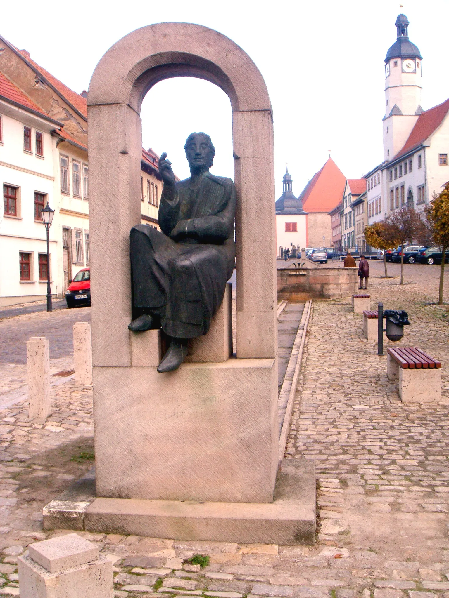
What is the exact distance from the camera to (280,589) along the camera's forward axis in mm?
3305

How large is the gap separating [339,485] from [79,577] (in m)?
3.11

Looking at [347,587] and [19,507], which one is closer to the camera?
[347,587]

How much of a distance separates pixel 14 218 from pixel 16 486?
82.0ft

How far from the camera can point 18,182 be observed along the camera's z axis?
2866 centimetres

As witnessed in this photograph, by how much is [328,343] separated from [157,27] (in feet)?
33.2

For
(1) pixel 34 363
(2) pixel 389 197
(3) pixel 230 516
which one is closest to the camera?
(3) pixel 230 516

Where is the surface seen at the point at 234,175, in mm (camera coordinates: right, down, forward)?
(73, -886, 4508)

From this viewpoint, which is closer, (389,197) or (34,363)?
(34,363)

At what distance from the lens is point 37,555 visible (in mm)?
2383

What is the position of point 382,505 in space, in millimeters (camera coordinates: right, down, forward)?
(1149, 1505, 4566)

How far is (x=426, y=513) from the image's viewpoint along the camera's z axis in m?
4.39

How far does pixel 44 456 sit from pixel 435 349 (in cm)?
874

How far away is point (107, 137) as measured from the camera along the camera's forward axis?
4.40 m

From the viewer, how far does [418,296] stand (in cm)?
2447

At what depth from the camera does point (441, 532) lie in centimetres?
405

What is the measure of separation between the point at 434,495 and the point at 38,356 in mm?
4825

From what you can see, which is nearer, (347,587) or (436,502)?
(347,587)

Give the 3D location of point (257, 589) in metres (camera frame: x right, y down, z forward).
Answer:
(0.17, 1.53, 3.30)

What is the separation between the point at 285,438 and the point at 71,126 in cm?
3363

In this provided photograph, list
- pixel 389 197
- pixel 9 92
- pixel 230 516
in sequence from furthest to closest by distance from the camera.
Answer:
pixel 389 197, pixel 9 92, pixel 230 516

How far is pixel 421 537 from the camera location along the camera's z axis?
13.0 feet

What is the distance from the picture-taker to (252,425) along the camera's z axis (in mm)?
4207
